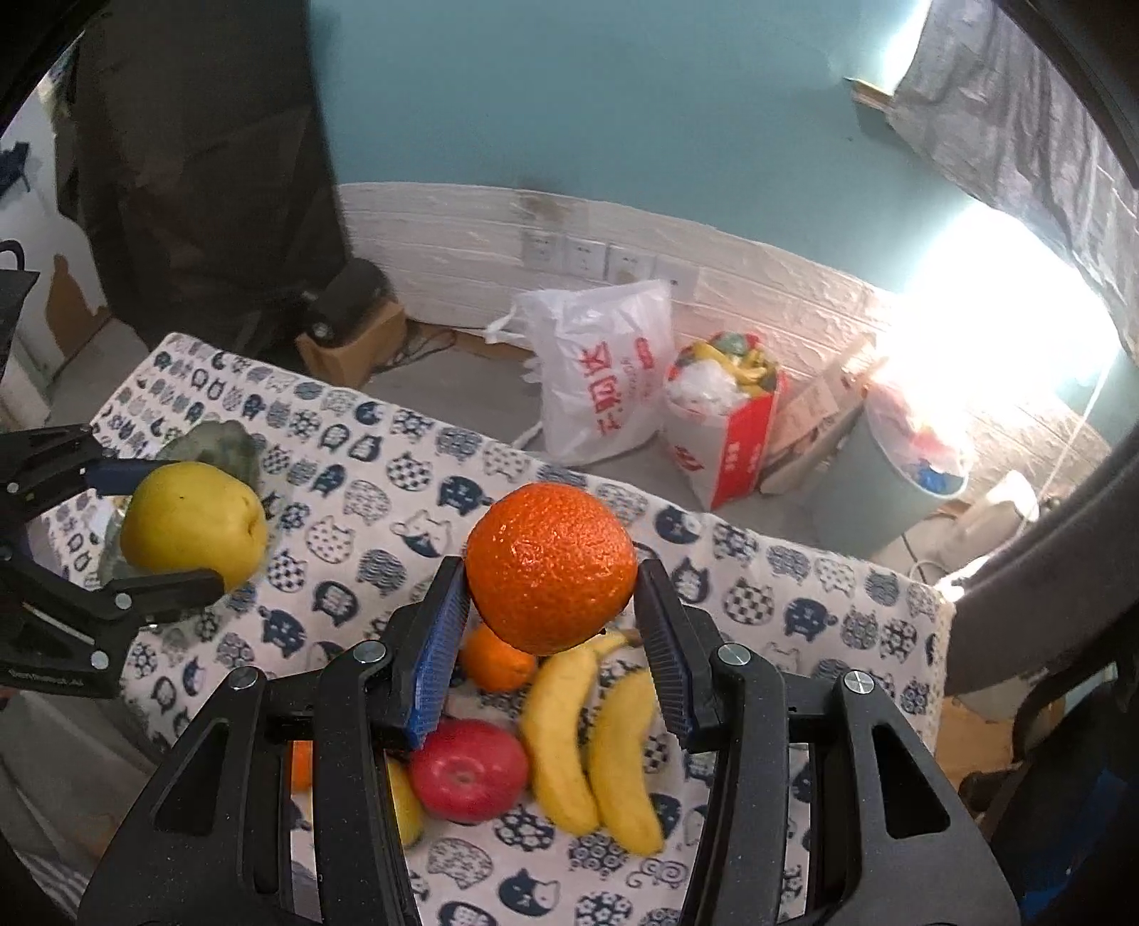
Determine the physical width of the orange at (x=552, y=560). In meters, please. 0.042 m
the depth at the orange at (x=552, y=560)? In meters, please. 0.099 m
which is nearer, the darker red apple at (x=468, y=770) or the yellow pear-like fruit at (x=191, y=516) The yellow pear-like fruit
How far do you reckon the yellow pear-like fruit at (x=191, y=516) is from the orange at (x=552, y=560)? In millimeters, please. 145 mm
